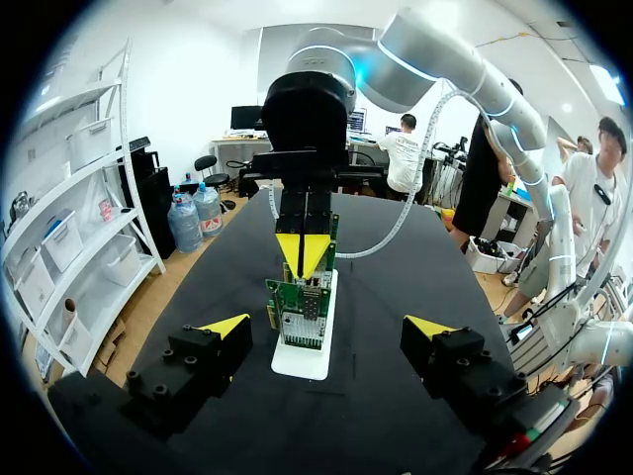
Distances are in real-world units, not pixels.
Quick check: how far is the spot at (x=196, y=123) from the spot at (x=318, y=199)? That's roughly 2.59 meters.
Tell me the distance between the camera and the spot at (x=272, y=410). About 0.20 meters from the camera.
Which of the spot at (x=212, y=88) or the spot at (x=306, y=393) is the shorter distance from the camera? The spot at (x=306, y=393) is closest.
Report the depth value at the spot at (x=196, y=123). 1.80 meters.
